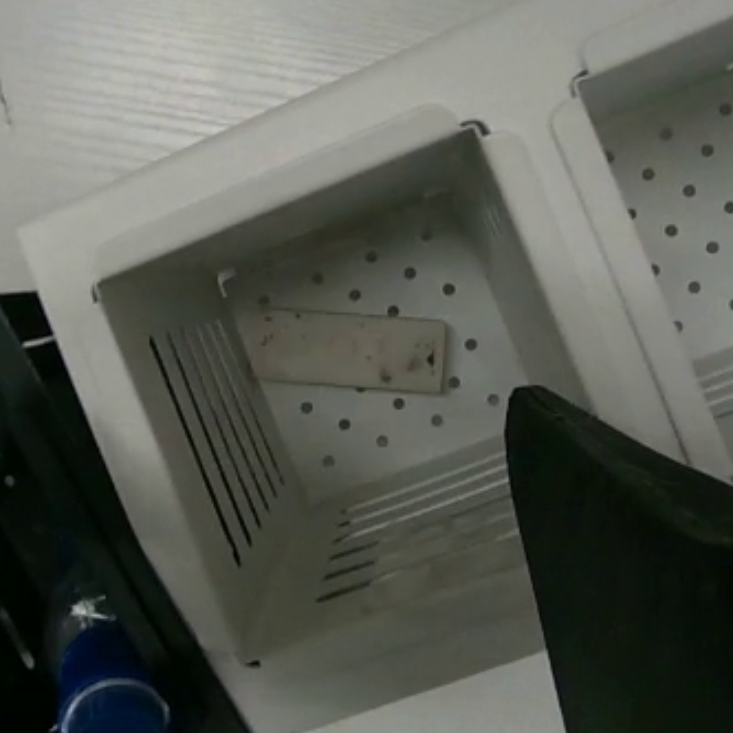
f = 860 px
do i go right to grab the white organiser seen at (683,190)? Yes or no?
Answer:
Yes
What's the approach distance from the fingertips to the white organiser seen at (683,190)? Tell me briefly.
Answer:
3.8 inches.
